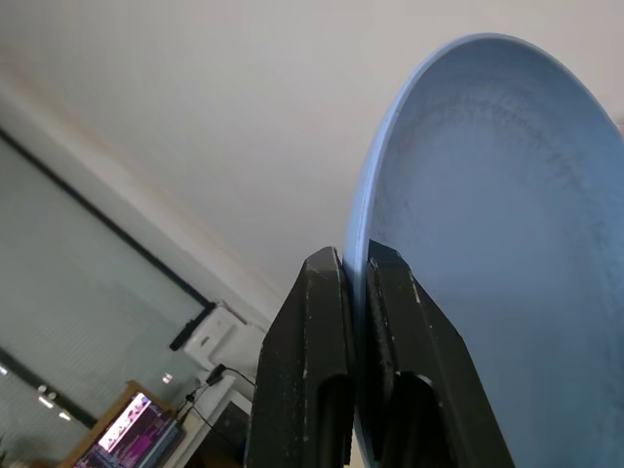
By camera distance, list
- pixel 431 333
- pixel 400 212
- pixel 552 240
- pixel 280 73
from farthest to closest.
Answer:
pixel 280 73 → pixel 552 240 → pixel 400 212 → pixel 431 333

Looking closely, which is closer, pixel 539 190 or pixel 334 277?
pixel 334 277

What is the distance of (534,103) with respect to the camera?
0.166 m

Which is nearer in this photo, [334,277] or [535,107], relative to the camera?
[334,277]

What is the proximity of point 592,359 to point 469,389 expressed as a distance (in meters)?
0.149

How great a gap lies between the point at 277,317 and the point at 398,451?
30 mm

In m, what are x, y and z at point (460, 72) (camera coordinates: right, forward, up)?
(0.055, 0.136, 0.058)

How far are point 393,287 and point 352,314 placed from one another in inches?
0.39

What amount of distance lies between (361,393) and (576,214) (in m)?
0.169

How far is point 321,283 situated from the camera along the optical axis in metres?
0.072

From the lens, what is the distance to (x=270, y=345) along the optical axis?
0.064 meters

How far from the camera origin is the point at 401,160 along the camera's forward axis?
0.412 ft

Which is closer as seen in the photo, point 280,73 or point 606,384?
point 606,384

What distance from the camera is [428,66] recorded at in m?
0.116

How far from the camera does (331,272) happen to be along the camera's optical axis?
2.96 inches

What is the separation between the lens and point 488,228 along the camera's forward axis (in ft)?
0.477

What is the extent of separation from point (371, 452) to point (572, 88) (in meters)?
0.178

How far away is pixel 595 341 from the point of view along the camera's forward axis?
0.564 feet

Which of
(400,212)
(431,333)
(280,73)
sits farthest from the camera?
(280,73)

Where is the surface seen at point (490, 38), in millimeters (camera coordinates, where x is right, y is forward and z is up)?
(66, 136, 70)

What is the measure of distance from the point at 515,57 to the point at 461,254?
0.082 meters

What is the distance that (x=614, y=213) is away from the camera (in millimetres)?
183

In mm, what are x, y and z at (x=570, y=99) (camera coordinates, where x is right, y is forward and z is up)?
(119, 171, 60)
